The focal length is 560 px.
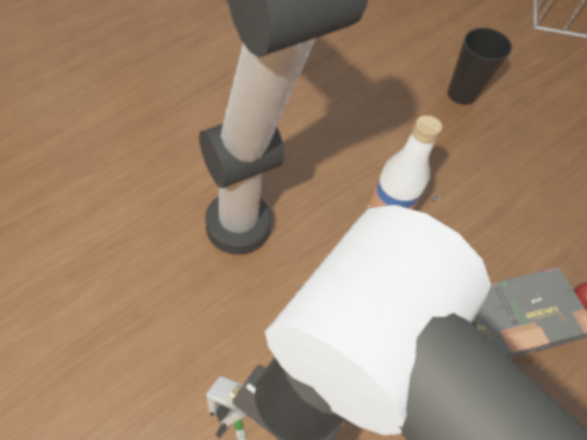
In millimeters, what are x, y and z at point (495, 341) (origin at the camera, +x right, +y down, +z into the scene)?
(262, 162, 768)

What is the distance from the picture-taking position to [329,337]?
0.319 metres

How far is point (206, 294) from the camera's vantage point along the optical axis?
80.0 centimetres

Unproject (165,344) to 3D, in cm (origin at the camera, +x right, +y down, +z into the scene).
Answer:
(-17.8, 17.3, 75.3)

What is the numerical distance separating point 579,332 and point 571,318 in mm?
21

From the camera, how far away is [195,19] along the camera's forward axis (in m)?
1.110

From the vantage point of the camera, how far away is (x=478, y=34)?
996 millimetres

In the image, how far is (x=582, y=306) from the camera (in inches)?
31.92

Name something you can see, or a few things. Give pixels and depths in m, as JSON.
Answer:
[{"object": "cup", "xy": [476, 67], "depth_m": 0.969}, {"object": "bottle", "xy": [408, 169], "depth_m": 0.745}]

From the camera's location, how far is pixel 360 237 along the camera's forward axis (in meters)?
0.374

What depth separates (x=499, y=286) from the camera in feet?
2.668

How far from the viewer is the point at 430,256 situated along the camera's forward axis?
0.354 meters
